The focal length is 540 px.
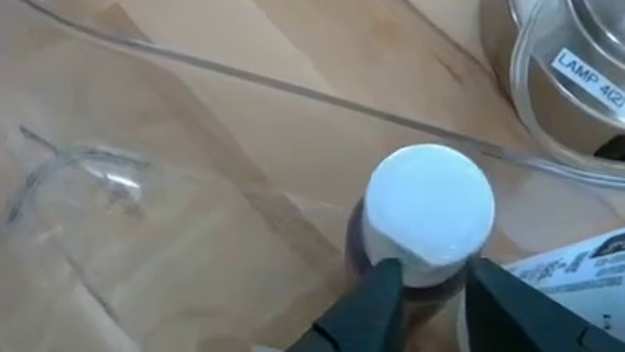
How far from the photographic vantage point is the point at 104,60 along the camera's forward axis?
0.23 m

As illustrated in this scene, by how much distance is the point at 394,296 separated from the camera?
0.09m

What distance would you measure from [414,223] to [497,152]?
0.435 feet

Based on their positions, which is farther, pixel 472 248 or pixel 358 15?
pixel 358 15

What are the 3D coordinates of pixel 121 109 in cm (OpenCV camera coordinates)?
(-7.4, -2.6, 22.5)

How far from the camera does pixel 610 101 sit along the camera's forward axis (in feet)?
0.61

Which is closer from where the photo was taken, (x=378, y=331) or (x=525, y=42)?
(x=378, y=331)

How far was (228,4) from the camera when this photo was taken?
0.24 metres

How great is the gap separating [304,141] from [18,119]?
109 millimetres

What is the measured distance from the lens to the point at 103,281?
20.8 cm

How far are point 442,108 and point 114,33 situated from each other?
138 mm

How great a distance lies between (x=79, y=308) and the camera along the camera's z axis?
0.21 meters

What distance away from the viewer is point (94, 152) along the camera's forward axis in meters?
0.22

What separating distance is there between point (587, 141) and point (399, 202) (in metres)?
0.13

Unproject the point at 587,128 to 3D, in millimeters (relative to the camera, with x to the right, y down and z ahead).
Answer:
(106, -19, 195)

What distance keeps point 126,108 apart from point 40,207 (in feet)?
0.16

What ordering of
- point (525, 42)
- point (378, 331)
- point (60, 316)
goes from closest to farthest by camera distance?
point (378, 331), point (525, 42), point (60, 316)

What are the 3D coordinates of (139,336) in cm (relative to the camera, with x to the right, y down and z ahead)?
(-6.1, 5.8, 20.3)

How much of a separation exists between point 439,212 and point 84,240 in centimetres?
15.1

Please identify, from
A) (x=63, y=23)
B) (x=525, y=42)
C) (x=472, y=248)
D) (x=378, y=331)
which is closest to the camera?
(x=378, y=331)

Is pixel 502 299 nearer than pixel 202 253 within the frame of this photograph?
Yes

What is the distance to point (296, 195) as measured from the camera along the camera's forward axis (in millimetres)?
216

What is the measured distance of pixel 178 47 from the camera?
23.3cm
